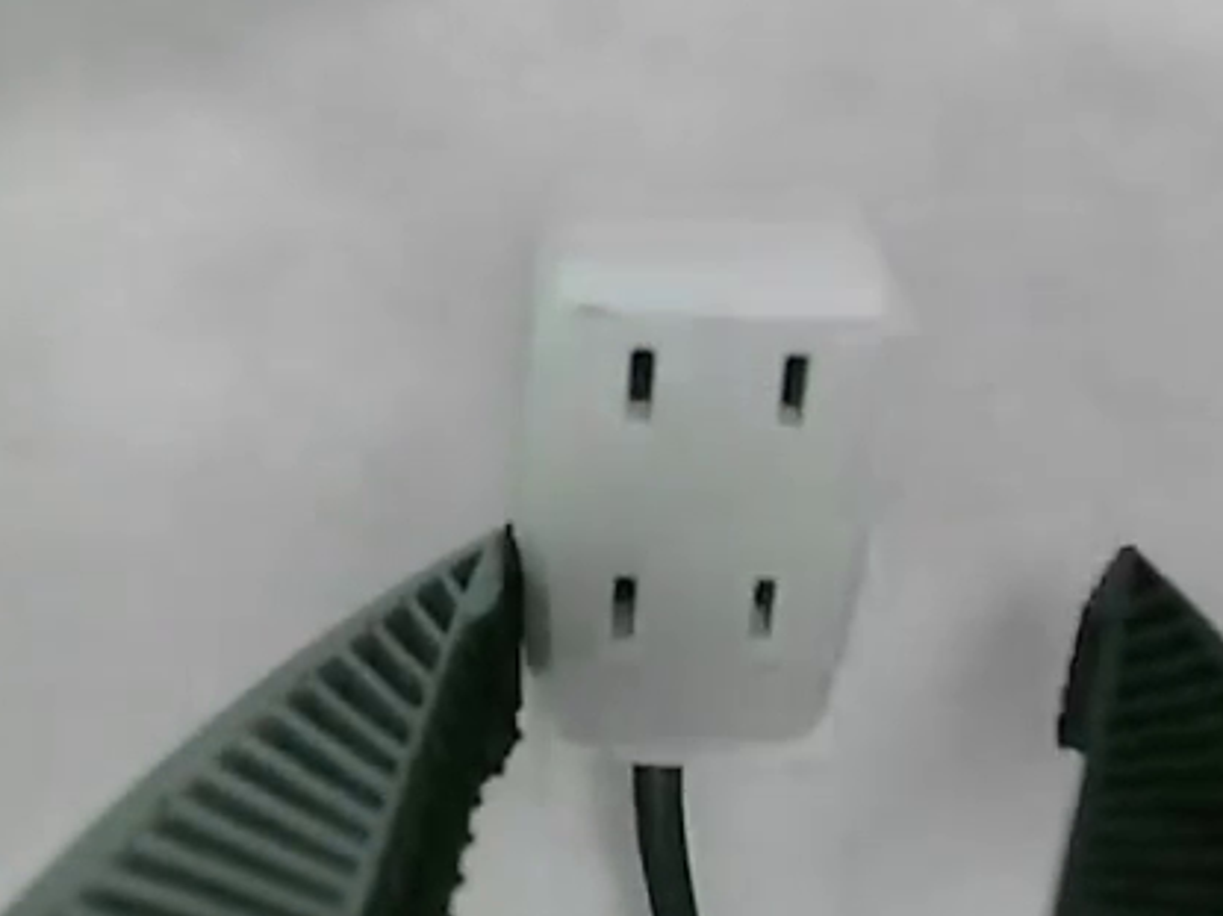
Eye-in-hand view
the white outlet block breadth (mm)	31
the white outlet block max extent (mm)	51
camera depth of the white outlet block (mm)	113
